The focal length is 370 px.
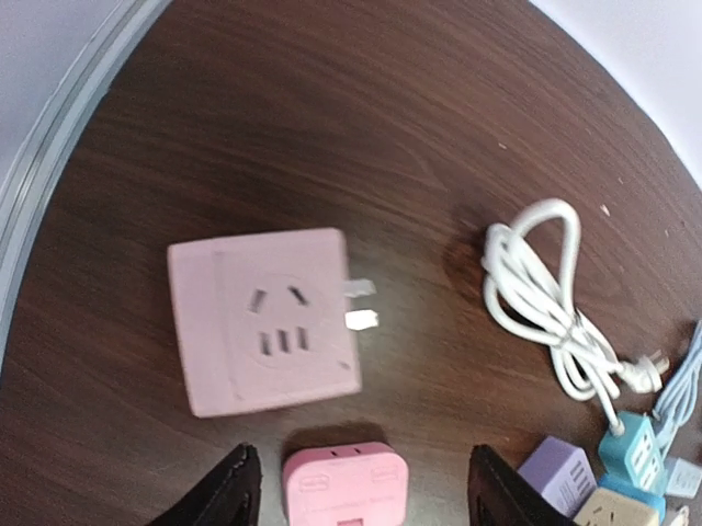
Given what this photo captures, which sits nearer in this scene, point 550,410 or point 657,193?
point 550,410

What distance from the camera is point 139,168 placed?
0.157 m

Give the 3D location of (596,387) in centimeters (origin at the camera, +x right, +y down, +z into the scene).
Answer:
(18.3, 8.8, 23.9)

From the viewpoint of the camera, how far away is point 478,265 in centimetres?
21.8

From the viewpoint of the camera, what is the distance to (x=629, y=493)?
220mm

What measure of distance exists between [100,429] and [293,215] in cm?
15.0

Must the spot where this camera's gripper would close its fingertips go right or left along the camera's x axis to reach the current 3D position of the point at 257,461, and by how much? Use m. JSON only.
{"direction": "left", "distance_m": 0.031}

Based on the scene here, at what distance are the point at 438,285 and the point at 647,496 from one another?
0.816ft

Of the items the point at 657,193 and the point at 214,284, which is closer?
the point at 214,284

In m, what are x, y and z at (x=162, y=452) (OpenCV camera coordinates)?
(-0.100, 0.090, 0.153)

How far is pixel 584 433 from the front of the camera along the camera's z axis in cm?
25.3

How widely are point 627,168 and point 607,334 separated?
17.0cm

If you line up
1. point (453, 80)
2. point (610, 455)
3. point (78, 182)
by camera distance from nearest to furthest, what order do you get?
point (78, 182) → point (453, 80) → point (610, 455)

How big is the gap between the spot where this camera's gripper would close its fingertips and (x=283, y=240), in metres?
0.074

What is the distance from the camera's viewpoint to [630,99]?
12.25 inches

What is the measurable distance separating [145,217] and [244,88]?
0.282ft

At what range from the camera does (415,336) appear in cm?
20.2

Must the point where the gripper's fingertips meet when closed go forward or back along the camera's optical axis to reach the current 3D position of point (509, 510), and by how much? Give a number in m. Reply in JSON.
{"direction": "back", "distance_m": 0.029}

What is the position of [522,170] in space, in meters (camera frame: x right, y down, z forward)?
(0.114, -0.073, 0.237)

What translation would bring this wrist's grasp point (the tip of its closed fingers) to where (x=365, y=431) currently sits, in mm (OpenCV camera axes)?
(2, 33, 97)

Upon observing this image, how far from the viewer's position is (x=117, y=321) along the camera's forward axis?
151 mm

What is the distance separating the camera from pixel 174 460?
15.5 cm

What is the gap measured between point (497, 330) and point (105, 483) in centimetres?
24.7

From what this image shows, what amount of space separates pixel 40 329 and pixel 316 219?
0.157 metres

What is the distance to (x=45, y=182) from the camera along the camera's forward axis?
0.138 m

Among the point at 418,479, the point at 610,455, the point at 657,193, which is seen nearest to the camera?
the point at 418,479

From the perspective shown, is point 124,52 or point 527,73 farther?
point 527,73
